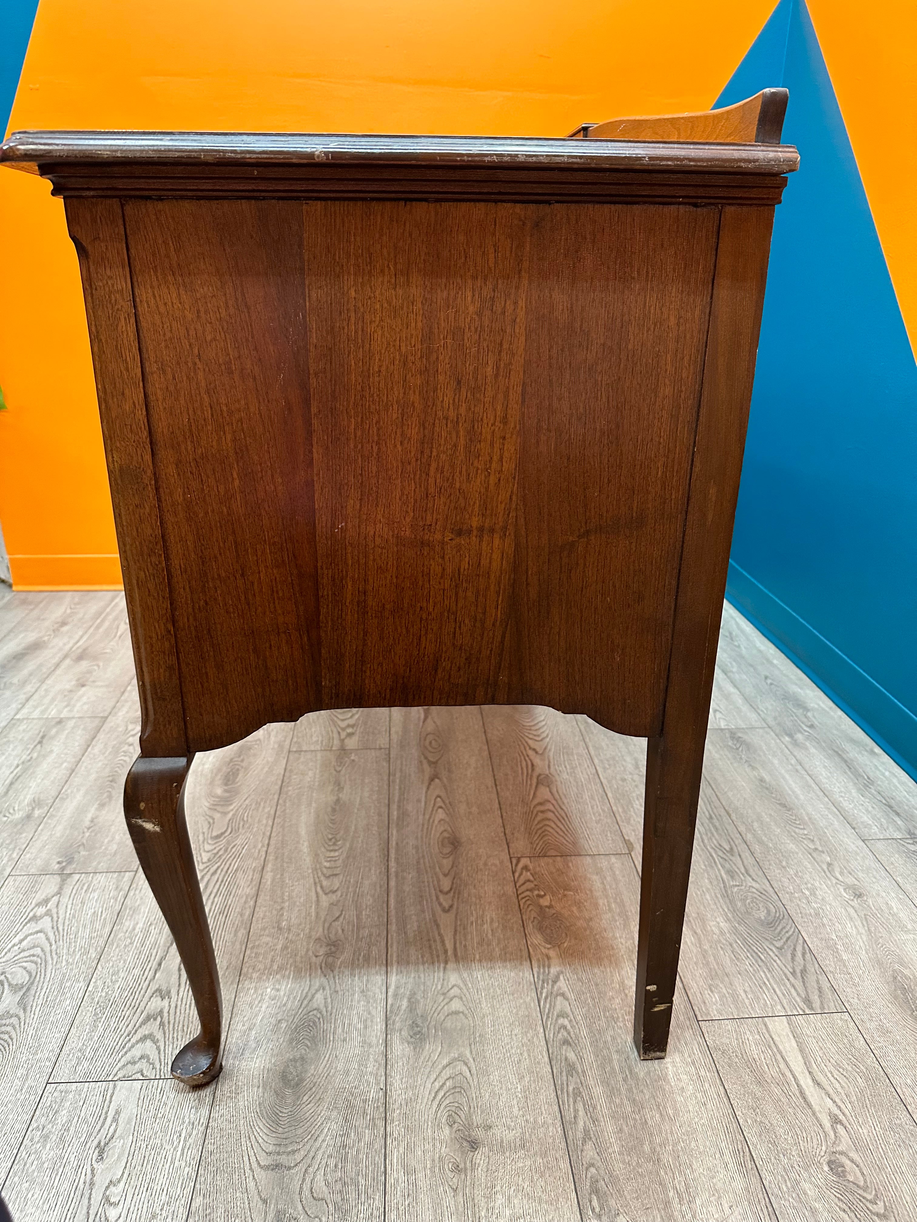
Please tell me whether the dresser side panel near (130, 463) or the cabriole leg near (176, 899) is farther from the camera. The cabriole leg.
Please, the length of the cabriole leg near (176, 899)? 27.9 cm.
